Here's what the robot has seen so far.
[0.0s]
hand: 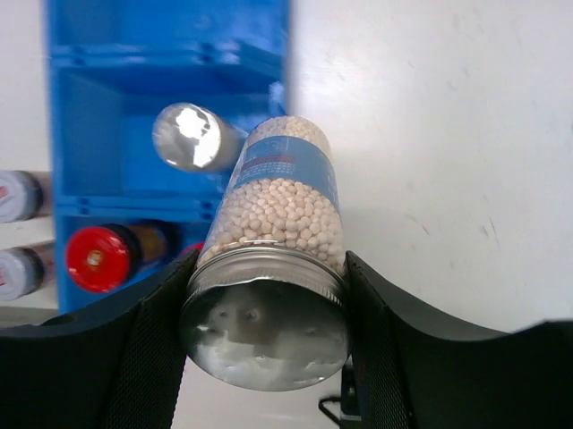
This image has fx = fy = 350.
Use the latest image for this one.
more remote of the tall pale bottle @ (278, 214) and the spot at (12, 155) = spot at (12, 155)
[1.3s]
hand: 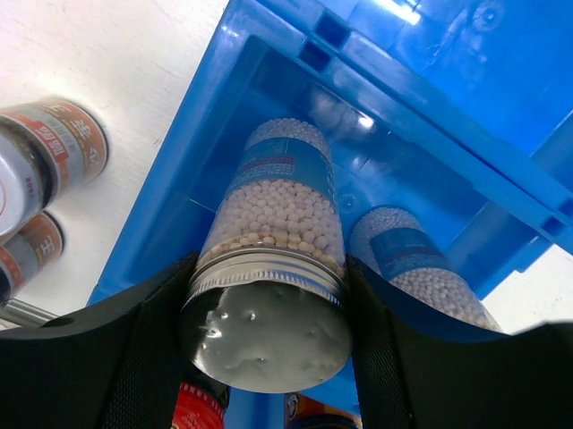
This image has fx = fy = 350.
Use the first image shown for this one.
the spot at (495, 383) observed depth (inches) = 2
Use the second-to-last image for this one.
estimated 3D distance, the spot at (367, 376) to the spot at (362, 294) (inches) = 1
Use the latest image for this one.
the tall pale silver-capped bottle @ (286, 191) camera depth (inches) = 6
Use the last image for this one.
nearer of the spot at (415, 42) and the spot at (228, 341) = spot at (228, 341)
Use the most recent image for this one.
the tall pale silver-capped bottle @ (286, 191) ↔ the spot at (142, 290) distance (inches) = 3
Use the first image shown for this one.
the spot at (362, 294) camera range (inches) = 4
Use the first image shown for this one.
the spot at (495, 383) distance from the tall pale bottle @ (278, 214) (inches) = 4
